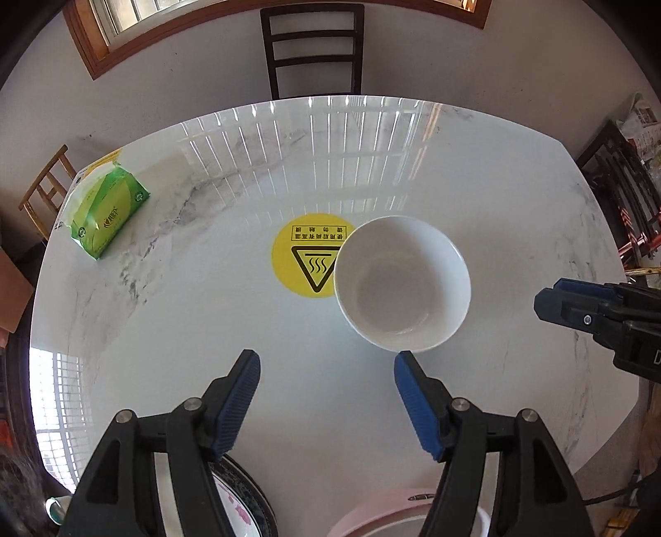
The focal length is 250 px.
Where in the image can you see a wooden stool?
(46, 190)

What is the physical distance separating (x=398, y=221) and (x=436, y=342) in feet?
0.346

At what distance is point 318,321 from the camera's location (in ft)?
0.789

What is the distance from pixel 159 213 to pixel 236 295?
182 mm

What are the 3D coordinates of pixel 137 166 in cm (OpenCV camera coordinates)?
(-34.4, -21.7, 32.9)

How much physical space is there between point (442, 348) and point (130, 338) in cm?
35.2

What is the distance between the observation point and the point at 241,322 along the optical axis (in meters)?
0.241

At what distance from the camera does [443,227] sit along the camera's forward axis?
274 millimetres

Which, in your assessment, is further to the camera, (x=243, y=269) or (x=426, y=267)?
(x=243, y=269)

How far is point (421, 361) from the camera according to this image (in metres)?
0.226

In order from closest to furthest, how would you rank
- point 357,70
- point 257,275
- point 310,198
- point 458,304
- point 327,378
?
point 458,304
point 327,378
point 257,275
point 310,198
point 357,70

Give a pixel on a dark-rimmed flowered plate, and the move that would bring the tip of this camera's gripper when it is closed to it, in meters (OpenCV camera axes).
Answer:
(244, 496), offset (-0.069, 0.145, 0.022)

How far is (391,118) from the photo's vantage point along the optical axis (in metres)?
0.344

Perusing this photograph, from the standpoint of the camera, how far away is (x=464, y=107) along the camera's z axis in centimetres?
85.8

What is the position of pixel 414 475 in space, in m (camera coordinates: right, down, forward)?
(0.088, 0.188, 0.188)

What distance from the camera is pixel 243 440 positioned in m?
0.203

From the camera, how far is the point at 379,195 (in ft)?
0.947

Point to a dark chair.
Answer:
(314, 50)

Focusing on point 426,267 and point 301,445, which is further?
point 426,267

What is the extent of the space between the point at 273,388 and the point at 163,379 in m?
0.127

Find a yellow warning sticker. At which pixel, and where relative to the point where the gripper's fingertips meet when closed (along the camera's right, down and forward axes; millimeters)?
[298, 256], offset (-29, -65, 132)

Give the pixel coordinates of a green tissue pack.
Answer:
(110,211)

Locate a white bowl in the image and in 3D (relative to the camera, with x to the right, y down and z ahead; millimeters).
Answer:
[403, 285], at (78, 0, 249)
